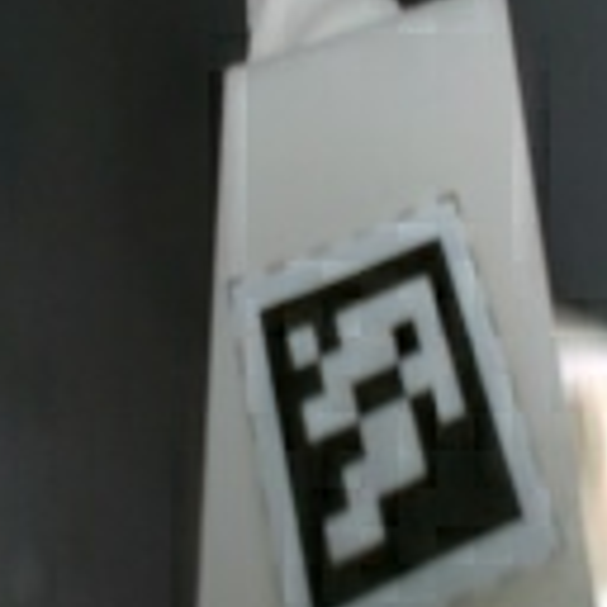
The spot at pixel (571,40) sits 17.0 cm from the camera.
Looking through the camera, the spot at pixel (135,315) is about 16.6 cm away.
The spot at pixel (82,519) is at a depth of 16.8 cm.
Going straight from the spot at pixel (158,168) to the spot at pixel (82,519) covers 4.7 cm.
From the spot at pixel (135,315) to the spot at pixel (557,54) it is 10.1 cm.
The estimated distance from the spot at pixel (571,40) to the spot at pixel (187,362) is 9.6 cm.
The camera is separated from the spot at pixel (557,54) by 17.0 cm.
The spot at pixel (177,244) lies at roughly 16.6 cm from the camera.
